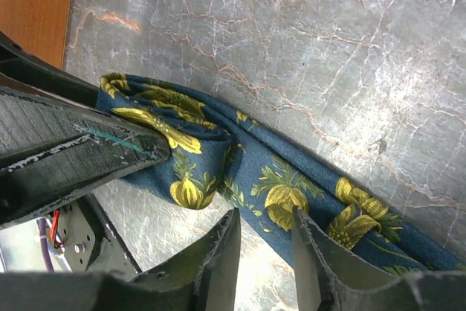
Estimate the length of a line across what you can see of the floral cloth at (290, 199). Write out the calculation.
Actual size ~ 16.4 cm
Edges: (97, 102), (428, 269)
Size in the image = sqrt((428 - 97)**2 + (269 - 102)**2) = 371 px
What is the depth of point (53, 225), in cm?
34.8
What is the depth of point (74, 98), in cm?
17.0
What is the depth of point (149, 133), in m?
0.155
